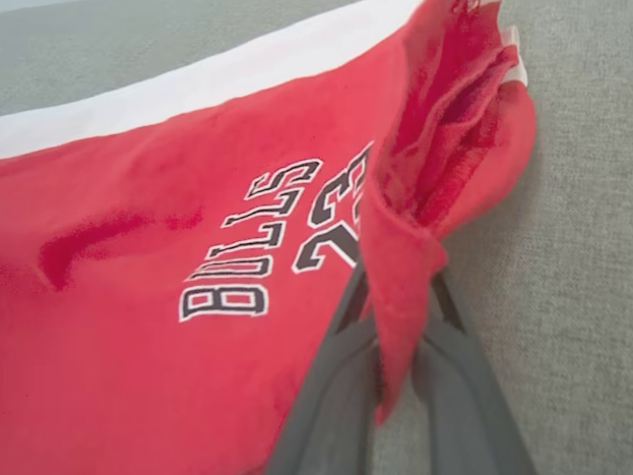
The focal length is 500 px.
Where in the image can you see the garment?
(73, 316)

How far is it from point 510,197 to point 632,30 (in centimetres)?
9.8

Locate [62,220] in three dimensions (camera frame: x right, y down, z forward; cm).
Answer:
(-9.2, -0.6, 20.7)

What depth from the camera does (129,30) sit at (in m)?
0.376

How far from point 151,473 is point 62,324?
7.3cm

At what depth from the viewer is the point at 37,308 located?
0.203 metres

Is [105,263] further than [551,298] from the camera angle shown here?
Yes

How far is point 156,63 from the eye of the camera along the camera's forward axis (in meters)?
0.325

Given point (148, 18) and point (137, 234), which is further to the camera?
point (148, 18)

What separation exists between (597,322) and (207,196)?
0.469 feet

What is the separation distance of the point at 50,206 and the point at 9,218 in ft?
0.052

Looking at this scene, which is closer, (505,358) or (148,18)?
(505,358)

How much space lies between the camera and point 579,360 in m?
0.119

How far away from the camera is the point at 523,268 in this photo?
139 millimetres

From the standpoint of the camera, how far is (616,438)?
0.106 m

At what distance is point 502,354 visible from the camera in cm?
12.8

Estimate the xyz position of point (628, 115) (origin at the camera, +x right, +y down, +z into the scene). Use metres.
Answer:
(0.106, -0.042, 0.155)

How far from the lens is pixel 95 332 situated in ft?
0.609
